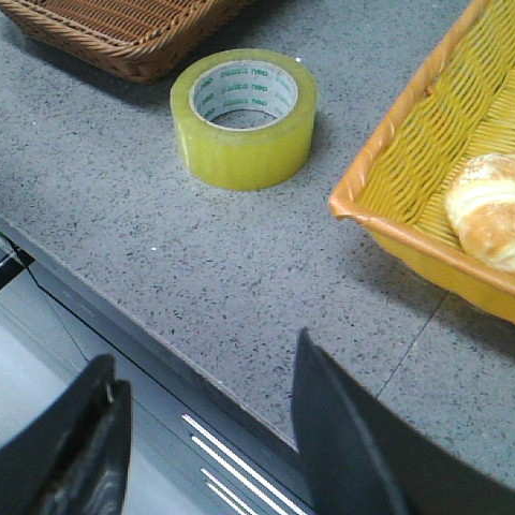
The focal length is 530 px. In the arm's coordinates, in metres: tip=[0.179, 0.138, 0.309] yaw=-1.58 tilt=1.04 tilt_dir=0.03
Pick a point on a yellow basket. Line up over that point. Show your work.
Yellow basket: at (471, 102)
Going straight down, the gripper lands: below the picture
Error right in the picture ≈ 0.195 m
Error up in the picture ≈ 0.289 m
Picture right, in the arm's axes = (cos(yaw), sin(yaw)) = (cos(-1.58), sin(-1.58)) = (-0.009, -1.000)
Picture up, in the arm's axes = (-sin(yaw), cos(yaw)) = (1.000, -0.009)
Move = error right · picture right + error up · picture up = 0.195 · (-0.009, -1.000) + 0.289 · (1.000, -0.009) = (0.287, -0.198) m
Target = tip + move = (0.179, 0.138) + (0.287, -0.198) = (0.466, -0.060) m
Distance to move = √(0.287² + (-0.198)²) = 0.349 m
Lined up to begin with (within 0.02 m)? 0.349 ≥ 0.02, so no
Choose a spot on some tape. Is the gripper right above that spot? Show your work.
Tape: at (254, 158)
Going straight down, the gripper lands: below the picture
Error right in the picture ≈ 0.028 m
Error up in the picture ≈ 0.239 m
Picture right, in the arm's axes = (cos(yaw), sin(yaw)) = (cos(-1.58), sin(-1.58)) = (-0.009, -1.000)
Picture up, in the arm's axes = (-sin(yaw), cos(yaw)) = (1.000, -0.009)
Move = error right · picture right + error up · picture up = 0.028 · (-0.009, -1.000) + 0.239 · (1.000, -0.009) = (0.239, -0.030) m
Target = tip + move = (0.179, 0.138) + (0.239, -0.030) = (0.418, 0.108) m
Distance to move = √(0.239² + (-0.030)²) = 0.241 m
Lined up (within 0.02 m)? 0.241 ≥ 0.02, so no
